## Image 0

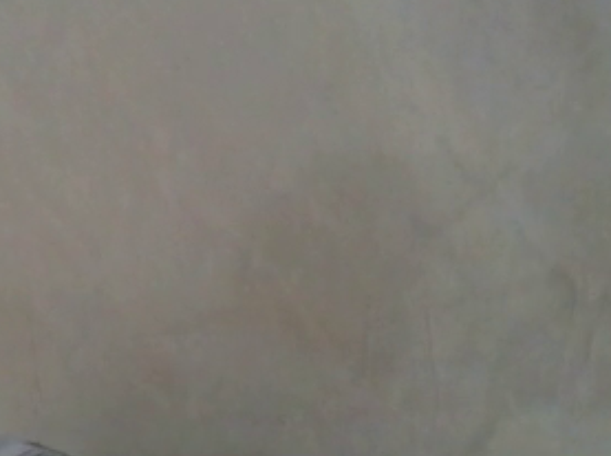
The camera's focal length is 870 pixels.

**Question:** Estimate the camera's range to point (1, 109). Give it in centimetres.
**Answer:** Around 13.9cm.

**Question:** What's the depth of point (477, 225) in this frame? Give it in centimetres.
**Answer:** Approximately 11.9cm.

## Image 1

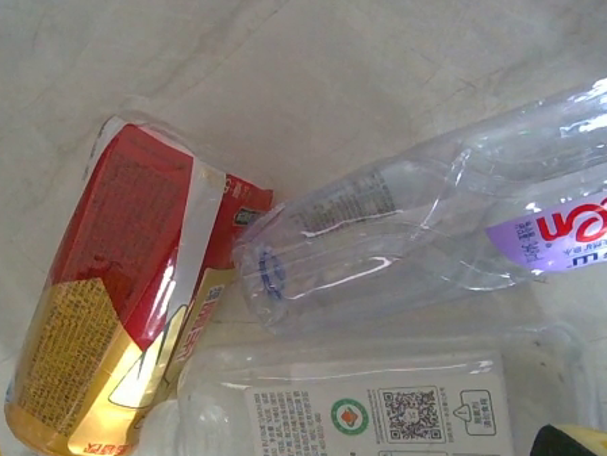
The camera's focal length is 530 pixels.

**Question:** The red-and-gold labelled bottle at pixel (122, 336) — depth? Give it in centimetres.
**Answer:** The depth is 19.4cm.

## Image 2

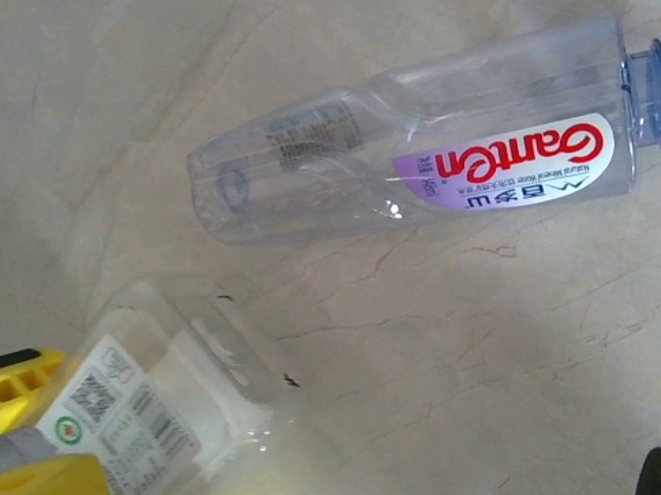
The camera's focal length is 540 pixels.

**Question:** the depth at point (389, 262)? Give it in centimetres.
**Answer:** About 22.7cm.

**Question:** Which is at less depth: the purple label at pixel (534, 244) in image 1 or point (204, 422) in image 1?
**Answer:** The purple label at pixel (534, 244) in image 1 is closest.

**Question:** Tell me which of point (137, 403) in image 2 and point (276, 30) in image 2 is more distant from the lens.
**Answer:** Point (276, 30) in image 2 is more distant.

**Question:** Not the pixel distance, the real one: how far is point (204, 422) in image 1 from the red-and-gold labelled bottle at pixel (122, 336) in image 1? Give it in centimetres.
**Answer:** Around 4.5cm.

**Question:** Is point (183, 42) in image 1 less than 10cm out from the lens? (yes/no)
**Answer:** no

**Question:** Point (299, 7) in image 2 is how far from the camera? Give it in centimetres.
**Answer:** Maybe 25.2cm.

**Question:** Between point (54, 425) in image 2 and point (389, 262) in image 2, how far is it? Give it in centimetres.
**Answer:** About 13.9cm apart.

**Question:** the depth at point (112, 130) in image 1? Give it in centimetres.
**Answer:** About 19.5cm.

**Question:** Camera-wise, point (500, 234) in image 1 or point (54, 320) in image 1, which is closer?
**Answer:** Point (500, 234) in image 1.

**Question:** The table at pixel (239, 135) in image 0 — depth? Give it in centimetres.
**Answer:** 12.7cm or so.

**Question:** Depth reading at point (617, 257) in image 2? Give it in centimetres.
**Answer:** Around 18.7cm.

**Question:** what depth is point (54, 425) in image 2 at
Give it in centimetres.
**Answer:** Estimated at 18.9cm.

